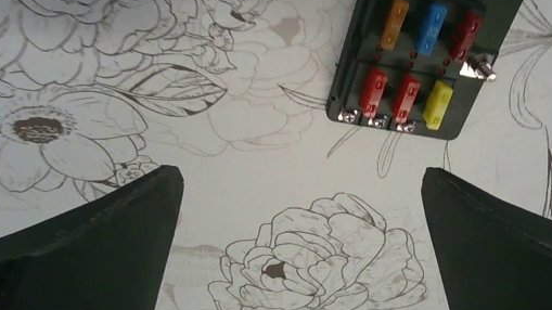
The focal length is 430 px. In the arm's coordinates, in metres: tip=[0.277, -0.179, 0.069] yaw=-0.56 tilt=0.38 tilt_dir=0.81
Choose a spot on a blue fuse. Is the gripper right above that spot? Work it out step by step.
Blue fuse: at (431, 27)
Where the gripper would land: (281, 98)
Gap right in the image ≈ 0.057 m
Gap up in the image ≈ 0.042 m
Image right, in the arm's axes = (cos(yaw), sin(yaw)) = (cos(-0.56), sin(-0.56)) = (0.847, -0.531)
Image up, in the arm's axes = (-sin(yaw), cos(yaw)) = (0.531, 0.847)
Move = gap right × image right + gap up × image up = 0.057 × (0.847, -0.531) + 0.042 × (0.531, 0.847) = (0.071, 0.005) m
Target = tip + move = (0.277, -0.179) + (0.071, 0.005) = (0.348, -0.174) m
Length of the move = √(0.071² + 0.005²) = 0.071 m
Lined up (within 0.02 m)? 0.071 ≥ 0.02, so no
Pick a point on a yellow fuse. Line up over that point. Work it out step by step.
Yellow fuse: at (440, 95)
Where the gripper would land: (281, 98)
Gap right in the image ≈ 0.067 m
Gap up in the image ≈ 0.011 m
Image right, in the arm's axes = (cos(yaw), sin(yaw)) = (cos(-0.56), sin(-0.56)) = (0.847, -0.531)
Image up, in the arm's axes = (-sin(yaw), cos(yaw)) = (0.531, 0.847)
Move = gap right × image right + gap up × image up = 0.067 × (0.847, -0.531) + 0.011 × (0.531, 0.847) = (0.063, -0.026) m
Target = tip + move = (0.277, -0.179) + (0.063, -0.026) = (0.340, -0.205) m
Length of the move = √(0.063² + (-0.026)²) = 0.068 m
Lined up before the move (within 0.02 m)? 0.068 ≥ 0.02, so no
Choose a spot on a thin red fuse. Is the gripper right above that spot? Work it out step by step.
Thin red fuse: at (409, 89)
Where the gripper would land: (281, 98)
Gap right in the image ≈ 0.054 m
Gap up in the image ≈ 0.014 m
Image right, in the arm's axes = (cos(yaw), sin(yaw)) = (cos(-0.56), sin(-0.56)) = (0.847, -0.531)
Image up, in the arm's axes = (-sin(yaw), cos(yaw)) = (0.531, 0.847)
Move = gap right × image right + gap up × image up = 0.054 × (0.847, -0.531) + 0.014 × (0.531, 0.847) = (0.053, -0.017) m
Target = tip + move = (0.277, -0.179) + (0.053, -0.017) = (0.330, -0.196) m
Length of the move = √(0.053² + (-0.017)²) = 0.056 m
Lined up (within 0.02 m)? 0.056 ≥ 0.02, so no
